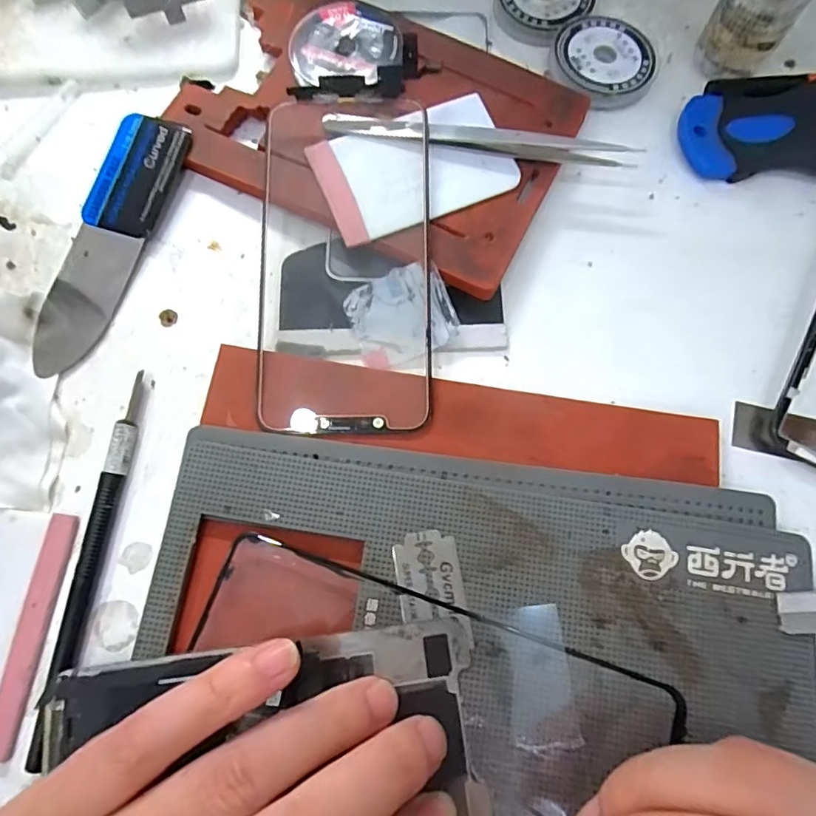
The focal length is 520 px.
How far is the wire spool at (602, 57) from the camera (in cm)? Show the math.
Opposite edges: (549, 63), (656, 63)
True span across the line of sight ≈ 5.0 cm
Span in pixels = 656 - 549 = 107 px
Distance from the camera = focal length × true span / span in pixels = 520 × 5.0 / 107 = 24.3 cm
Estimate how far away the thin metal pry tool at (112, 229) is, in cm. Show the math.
Opposite edges: (162, 120), (45, 379)
True span across the line of sight ≈ 11.9 cm
Span in pixels = √((162 - 45)² + (379 - 120)²) = 284 px
Distance from the camera = focal length × true span / span in pixels = 520 × 11.9 / 284 = 21.8 cm
